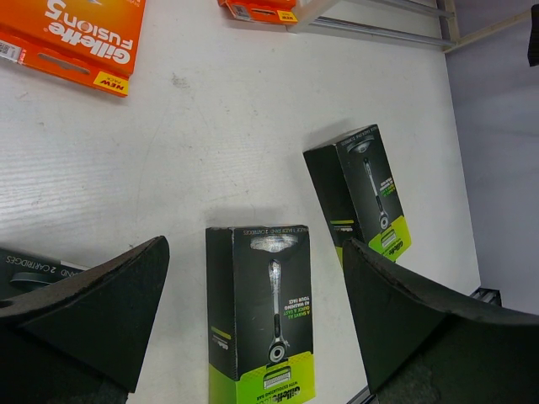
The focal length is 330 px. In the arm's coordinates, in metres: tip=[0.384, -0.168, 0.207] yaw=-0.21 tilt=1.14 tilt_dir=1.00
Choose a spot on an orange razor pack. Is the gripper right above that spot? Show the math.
Orange razor pack: pixel (255, 13)
Going straight down, the gripper lands at: (138, 244)
Error right in the picture: about 0.106 m
Error up in the picture: about 0.263 m
Picture right, in the arm's axes = (cos(yaw), sin(yaw)) = (cos(-0.21), sin(-0.21)) = (0.978, -0.208)
Picture up, in the arm's axes = (-sin(yaw), cos(yaw)) = (0.208, 0.978)
Move = error right * picture right + error up * picture up = 0.106 * (0.978, -0.208) + 0.263 * (0.208, 0.978) = (0.158, 0.235) m
New position = tip + move = (0.384, -0.168) + (0.158, 0.235) = (0.542, 0.067) m
Distance to move = sqrt(0.158^2 + 0.235^2) = 0.283 m
Lined up (within 0.02 m)? 0.283 >= 0.02, so no
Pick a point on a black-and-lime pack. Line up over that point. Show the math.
Black-and-lime pack: pixel (257, 265)
Going straight down, the gripper lands at: (138, 244)
Error right in the picture: about 0.096 m
Error up in the picture: about -0.018 m
Picture right, in the arm's axes = (cos(yaw), sin(yaw)) = (cos(-0.21), sin(-0.21)) = (0.978, -0.208)
Picture up, in the arm's axes = (-sin(yaw), cos(yaw)) = (0.208, 0.978)
Move = error right * picture right + error up * picture up = 0.096 * (0.978, -0.208) + (-0.018) * (0.208, 0.978) = (0.090, -0.038) m
New position = tip + move = (0.384, -0.168) + (0.090, -0.038) = (0.474, -0.206) m
Distance to move = sqrt(0.090^2 + (-0.038)^2) = 0.098 m
Already lined up (within 0.02 m)? 0.098 >= 0.02, so no
